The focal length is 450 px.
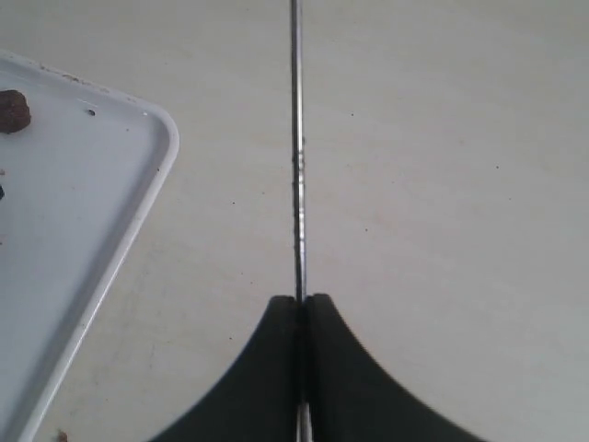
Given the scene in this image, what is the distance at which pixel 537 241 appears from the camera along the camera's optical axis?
11.71 inches

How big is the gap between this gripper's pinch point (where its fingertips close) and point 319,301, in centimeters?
1.4

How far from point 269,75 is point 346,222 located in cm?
12.3

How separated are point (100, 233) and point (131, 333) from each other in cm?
6.6

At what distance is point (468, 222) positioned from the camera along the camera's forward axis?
0.984 feet

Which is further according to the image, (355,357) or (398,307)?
(398,307)

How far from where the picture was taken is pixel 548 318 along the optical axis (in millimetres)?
281

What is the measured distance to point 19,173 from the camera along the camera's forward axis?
0.978ft

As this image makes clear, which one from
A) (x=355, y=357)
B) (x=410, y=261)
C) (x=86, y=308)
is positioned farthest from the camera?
(x=410, y=261)

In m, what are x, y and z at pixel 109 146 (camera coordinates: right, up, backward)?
(-0.124, 0.038, -0.307)

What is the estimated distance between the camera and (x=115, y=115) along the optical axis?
31.5 centimetres

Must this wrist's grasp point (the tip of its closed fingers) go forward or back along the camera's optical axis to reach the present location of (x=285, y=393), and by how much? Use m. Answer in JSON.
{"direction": "back", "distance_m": 0.046}

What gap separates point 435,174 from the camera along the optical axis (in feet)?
1.019

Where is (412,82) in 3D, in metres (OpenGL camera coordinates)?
(0.088, 0.089, -0.334)

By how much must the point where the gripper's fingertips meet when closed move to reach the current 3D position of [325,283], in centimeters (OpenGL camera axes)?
(1.9, -1.6, -16.3)

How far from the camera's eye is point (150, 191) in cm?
29.0

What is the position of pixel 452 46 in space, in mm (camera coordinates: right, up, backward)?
(120, 118, -346)

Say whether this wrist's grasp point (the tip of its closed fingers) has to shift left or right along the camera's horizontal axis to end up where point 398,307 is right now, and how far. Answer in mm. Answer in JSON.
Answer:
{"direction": "right", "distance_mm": 64}

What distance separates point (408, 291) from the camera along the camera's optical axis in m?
0.284

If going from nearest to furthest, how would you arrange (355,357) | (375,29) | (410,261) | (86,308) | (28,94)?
1. (355,357)
2. (86,308)
3. (410,261)
4. (28,94)
5. (375,29)

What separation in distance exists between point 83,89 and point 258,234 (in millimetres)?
159

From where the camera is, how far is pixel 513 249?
29.5 cm

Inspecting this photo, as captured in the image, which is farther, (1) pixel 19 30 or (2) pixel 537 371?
(1) pixel 19 30

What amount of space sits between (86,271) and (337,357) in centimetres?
23.7

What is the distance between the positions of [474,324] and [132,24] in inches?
12.47

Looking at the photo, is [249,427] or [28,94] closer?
[249,427]

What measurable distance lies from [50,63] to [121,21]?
0.060m
